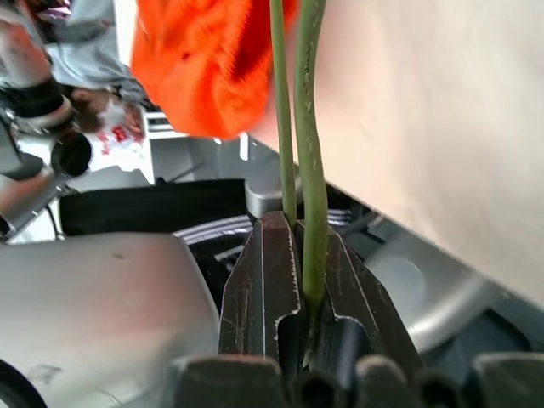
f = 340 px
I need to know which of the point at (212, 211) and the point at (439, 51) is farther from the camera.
The point at (212, 211).
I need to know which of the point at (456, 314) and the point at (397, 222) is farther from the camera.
The point at (456, 314).
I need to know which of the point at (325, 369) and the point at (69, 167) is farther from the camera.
The point at (69, 167).
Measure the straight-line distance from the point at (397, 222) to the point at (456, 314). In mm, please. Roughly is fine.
197 mm.
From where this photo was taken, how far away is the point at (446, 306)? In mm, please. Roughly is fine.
277 mm.
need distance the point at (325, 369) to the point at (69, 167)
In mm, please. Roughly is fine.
478 mm.
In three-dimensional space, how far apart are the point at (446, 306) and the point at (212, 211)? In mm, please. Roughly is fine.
685 mm.
